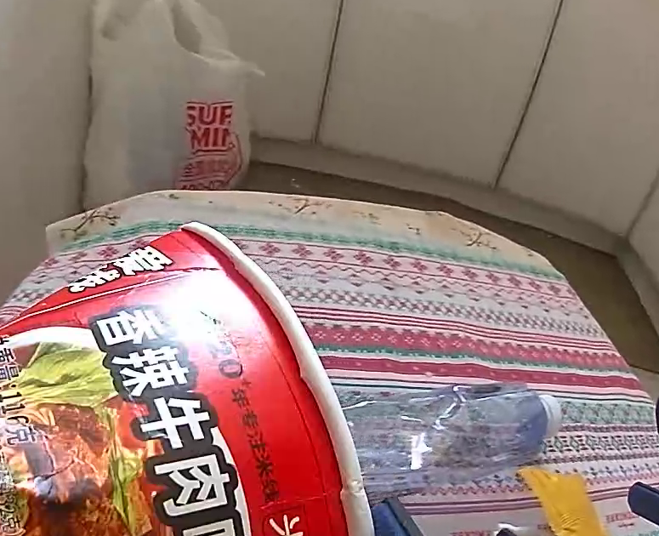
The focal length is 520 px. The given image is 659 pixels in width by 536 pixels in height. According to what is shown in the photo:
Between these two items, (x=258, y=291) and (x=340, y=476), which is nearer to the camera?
(x=340, y=476)

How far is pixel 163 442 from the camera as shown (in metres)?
0.086

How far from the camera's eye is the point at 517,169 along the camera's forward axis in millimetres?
1077

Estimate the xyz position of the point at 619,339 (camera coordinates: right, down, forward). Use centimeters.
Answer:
(61.6, 11.2, 97.2)

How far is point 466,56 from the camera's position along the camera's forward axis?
0.921m

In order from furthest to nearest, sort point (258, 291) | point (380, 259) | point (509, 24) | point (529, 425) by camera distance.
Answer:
point (509, 24), point (380, 259), point (529, 425), point (258, 291)

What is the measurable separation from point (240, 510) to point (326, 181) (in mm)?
1019

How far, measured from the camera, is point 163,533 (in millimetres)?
78

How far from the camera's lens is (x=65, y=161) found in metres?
0.713

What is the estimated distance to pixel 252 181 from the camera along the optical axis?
102.7cm

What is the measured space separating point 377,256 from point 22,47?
0.474 m

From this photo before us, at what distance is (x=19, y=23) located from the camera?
1.613ft

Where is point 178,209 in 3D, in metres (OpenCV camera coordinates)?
(-0.138, -0.056, 0.473)

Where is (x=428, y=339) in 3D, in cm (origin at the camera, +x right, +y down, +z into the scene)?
(8.0, 5.4, 41.2)

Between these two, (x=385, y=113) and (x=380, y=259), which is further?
(x=385, y=113)

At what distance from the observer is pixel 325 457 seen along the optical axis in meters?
0.095

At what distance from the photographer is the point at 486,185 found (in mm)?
1109

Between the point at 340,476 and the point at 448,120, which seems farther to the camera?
the point at 448,120

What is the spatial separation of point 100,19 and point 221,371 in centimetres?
76.5

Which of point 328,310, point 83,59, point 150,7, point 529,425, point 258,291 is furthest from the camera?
point 83,59

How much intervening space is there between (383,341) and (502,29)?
765 millimetres

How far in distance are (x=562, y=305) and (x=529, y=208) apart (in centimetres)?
69.1

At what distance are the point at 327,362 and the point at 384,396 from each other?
0.157 ft
